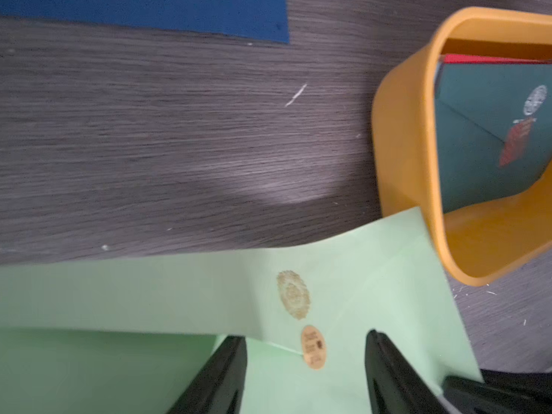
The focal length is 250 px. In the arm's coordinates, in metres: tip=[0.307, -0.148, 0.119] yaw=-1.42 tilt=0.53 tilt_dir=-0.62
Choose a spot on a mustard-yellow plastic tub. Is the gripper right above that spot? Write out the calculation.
Mustard-yellow plastic tub: at (487, 236)
Where the gripper would land: (249, 266)
Error right in the picture ≈ 0.201 m
Error up in the picture ≈ 0.013 m
Picture right, in the arm's axes = (cos(yaw), sin(yaw)) = (cos(-1.42), sin(-1.42)) = (0.150, -0.989)
Picture up, in the arm's axes = (-sin(yaw), cos(yaw)) = (0.989, 0.150)
Move = error right * picture right + error up * picture up = 0.201 * (0.150, -0.989) + 0.013 * (0.989, 0.150) = (0.043, -0.197) m
Target = tip + move = (0.307, -0.148) + (0.043, -0.197) = (0.350, -0.345) m
Distance to move = sqrt(0.043^2 + (-0.197)^2) = 0.202 m
Lined up (within 0.02 m)? 0.202 >= 0.02, so no
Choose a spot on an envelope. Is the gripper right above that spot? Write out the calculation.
Envelope: at (508, 110)
Where the gripper would land: (249, 266)
Error right in the picture ≈ 0.183 m
Error up in the picture ≈ 0.108 m
Picture right, in the arm's axes = (cos(yaw), sin(yaw)) = (cos(-1.42), sin(-1.42)) = (0.150, -0.989)
Picture up, in the arm's axes = (-sin(yaw), cos(yaw)) = (0.989, 0.150)
Move = error right * picture right + error up * picture up = 0.183 * (0.150, -0.989) + 0.108 * (0.989, 0.150) = (0.134, -0.165) m
Target = tip + move = (0.307, -0.148) + (0.134, -0.165) = (0.441, -0.313) m
Distance to move = sqrt(0.134^2 + (-0.165)^2) = 0.213 m
Lined up (within 0.02 m)? 0.213 >= 0.02, so no
